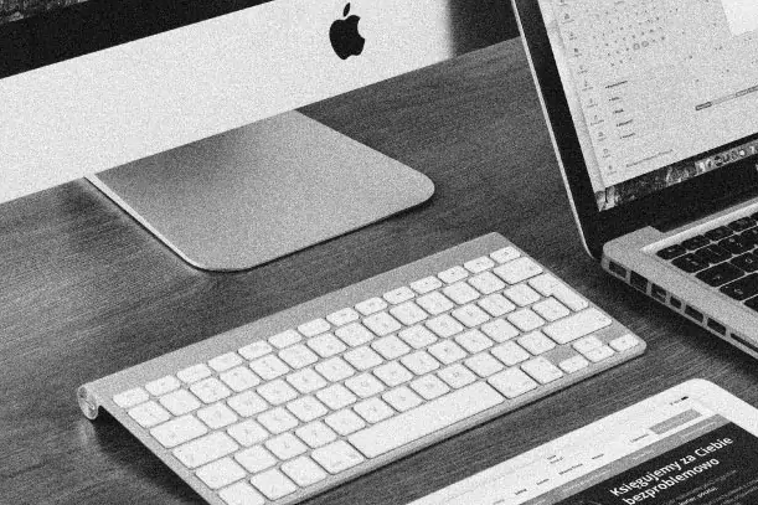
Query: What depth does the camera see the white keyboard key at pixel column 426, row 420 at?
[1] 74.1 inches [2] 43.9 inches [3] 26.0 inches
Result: 2
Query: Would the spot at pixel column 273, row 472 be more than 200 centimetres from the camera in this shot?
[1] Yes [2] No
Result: 2
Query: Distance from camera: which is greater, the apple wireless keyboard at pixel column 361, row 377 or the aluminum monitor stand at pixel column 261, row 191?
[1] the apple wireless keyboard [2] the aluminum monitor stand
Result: 2
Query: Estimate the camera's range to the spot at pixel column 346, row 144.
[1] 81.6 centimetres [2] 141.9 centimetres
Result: 2
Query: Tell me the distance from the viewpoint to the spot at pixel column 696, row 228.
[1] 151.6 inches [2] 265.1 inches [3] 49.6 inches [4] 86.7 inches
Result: 3
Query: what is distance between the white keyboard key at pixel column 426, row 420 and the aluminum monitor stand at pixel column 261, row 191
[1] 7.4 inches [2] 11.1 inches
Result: 2
